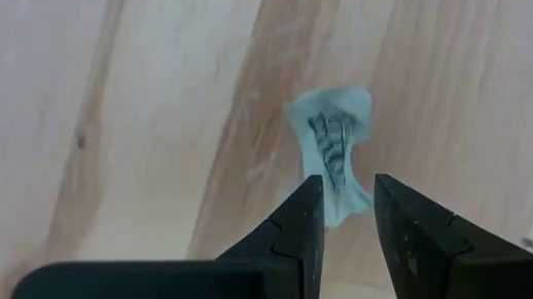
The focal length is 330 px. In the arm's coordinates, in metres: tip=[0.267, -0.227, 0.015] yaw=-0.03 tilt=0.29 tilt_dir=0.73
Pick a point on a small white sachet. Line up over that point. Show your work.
Small white sachet: at (329, 113)
Where the gripper would land: (327, 165)
Gap right in the picture ≈ 0.001 m
Gap up in the picture ≈ 0.021 m
Picture right, in the arm's axes = (cos(yaw), sin(yaw)) = (cos(-0.03), sin(-0.03)) = (1.000, -0.030)
Picture up, in the arm's axes = (-sin(yaw), cos(yaw)) = (0.030, 1.000)
Move = gap right × picture right + gap up × picture up = 0.001 × (1.000, -0.030) + 0.021 × (0.030, 1.000) = (0.002, 0.021) m
Goal = tip + move = (0.267, -0.227) + (0.002, 0.021) = (0.269, -0.206) m
Distance to move = √(0.002² + 0.021²) = 0.021 m
Lined up before the move (within 0.02 m)? 0.021 ≥ 0.02, so no
